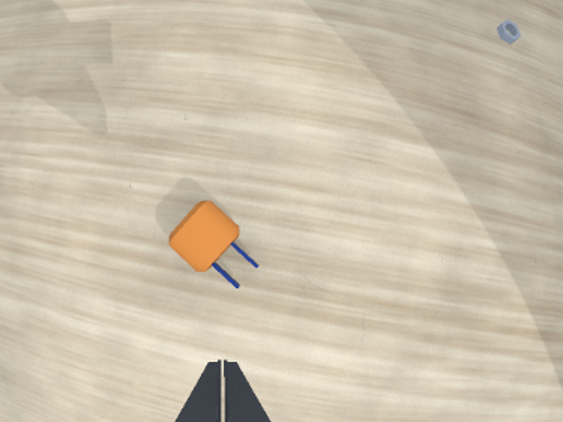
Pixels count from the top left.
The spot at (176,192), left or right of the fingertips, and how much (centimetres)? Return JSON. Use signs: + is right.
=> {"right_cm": -2.3}
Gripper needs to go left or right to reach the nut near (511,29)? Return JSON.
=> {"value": "right"}
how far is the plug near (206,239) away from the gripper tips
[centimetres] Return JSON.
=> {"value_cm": 8.7}
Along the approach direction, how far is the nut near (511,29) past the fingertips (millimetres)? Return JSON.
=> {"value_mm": 112}
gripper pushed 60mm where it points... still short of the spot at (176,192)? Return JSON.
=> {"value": true}
